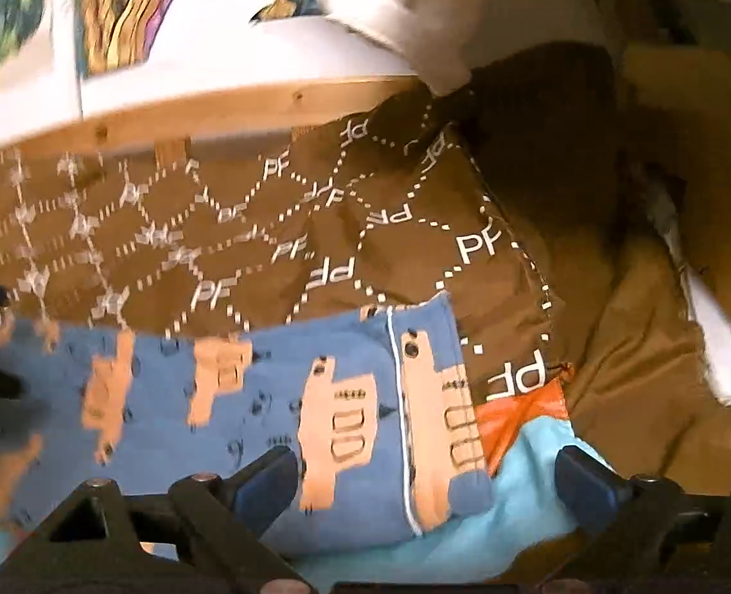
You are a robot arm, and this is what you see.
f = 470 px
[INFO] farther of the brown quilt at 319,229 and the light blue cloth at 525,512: the brown quilt
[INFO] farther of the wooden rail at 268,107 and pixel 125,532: the wooden rail at 268,107
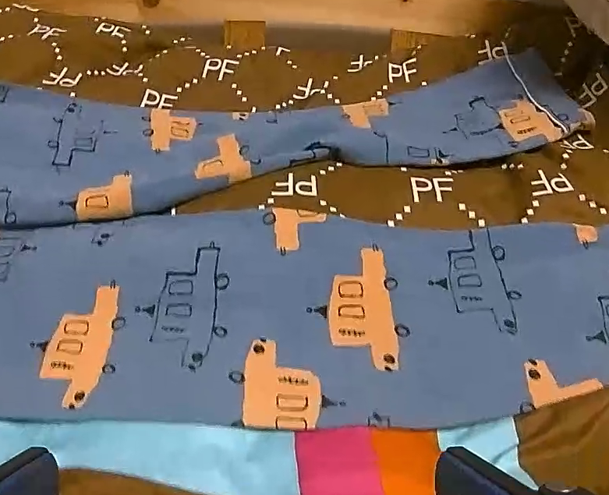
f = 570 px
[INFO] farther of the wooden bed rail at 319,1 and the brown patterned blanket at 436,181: the wooden bed rail
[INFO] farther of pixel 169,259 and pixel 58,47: pixel 58,47
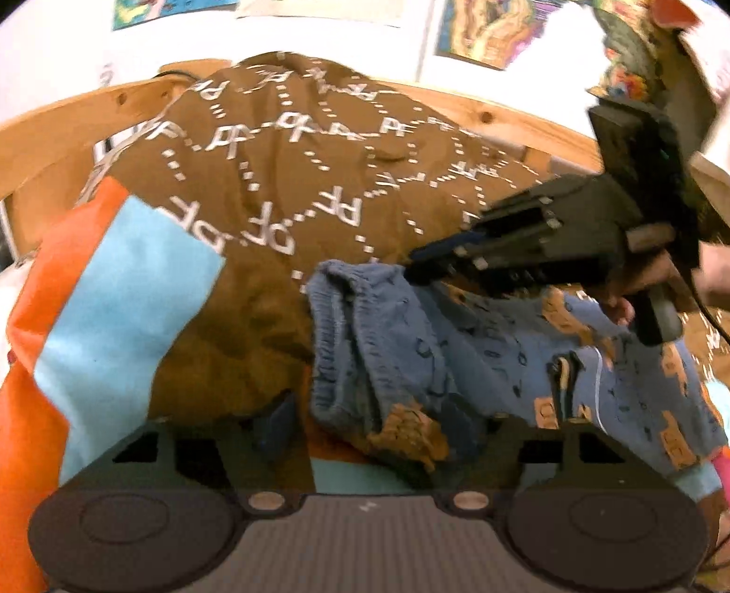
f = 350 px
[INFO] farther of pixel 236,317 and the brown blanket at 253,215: the brown blanket at 253,215
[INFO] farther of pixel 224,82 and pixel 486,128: pixel 486,128
